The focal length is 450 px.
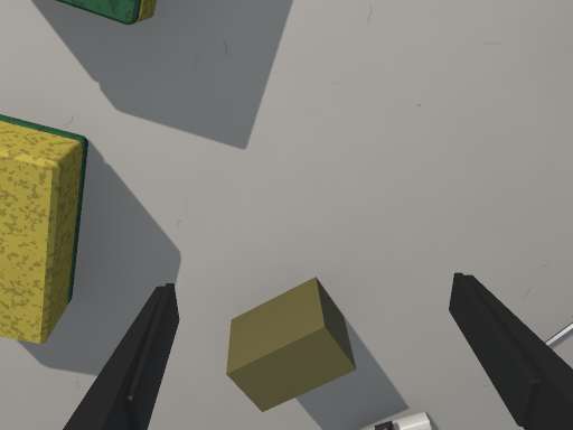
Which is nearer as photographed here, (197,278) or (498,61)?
(498,61)

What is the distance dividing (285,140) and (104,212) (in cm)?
9.5

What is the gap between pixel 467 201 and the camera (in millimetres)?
225

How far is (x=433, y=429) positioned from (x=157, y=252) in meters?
0.22

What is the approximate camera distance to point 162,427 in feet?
0.96

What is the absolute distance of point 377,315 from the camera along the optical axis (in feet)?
0.84

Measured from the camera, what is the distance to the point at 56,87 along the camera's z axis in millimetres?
191

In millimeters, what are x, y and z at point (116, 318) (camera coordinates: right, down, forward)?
(-95, 58, 250)

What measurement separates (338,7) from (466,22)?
5.4 cm

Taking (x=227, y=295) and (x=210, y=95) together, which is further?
(x=227, y=295)

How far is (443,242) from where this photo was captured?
23.6cm

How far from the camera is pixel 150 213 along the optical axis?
220 millimetres

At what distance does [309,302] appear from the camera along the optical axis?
0.746 ft

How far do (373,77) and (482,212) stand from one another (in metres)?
0.09

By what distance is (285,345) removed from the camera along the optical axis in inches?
8.34

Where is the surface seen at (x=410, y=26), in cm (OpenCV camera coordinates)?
(5.1, -7.8, 18.6)

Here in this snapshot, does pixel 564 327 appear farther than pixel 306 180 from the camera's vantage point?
Yes
